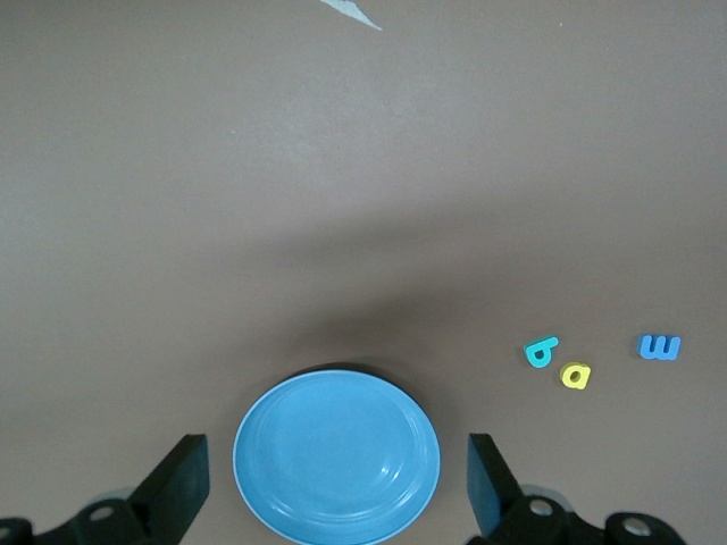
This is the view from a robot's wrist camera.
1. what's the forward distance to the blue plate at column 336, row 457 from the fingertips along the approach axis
Estimated 0.263 metres.
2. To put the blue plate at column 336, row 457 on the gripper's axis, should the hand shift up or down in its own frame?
Shift down.
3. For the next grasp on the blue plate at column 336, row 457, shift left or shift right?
The answer is left.
